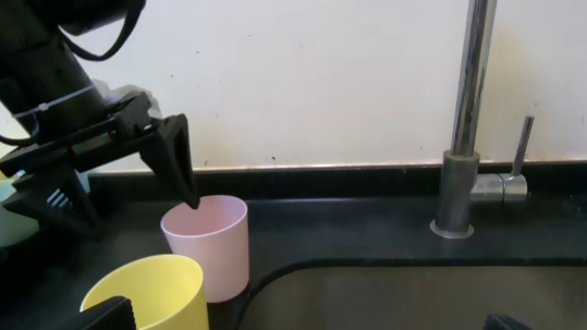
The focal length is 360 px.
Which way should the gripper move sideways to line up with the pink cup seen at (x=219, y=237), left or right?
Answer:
Left
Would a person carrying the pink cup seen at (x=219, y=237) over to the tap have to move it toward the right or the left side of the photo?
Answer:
Right
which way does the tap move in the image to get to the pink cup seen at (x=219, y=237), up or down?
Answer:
Down
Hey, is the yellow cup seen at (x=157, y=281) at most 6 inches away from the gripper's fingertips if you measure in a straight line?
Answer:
No
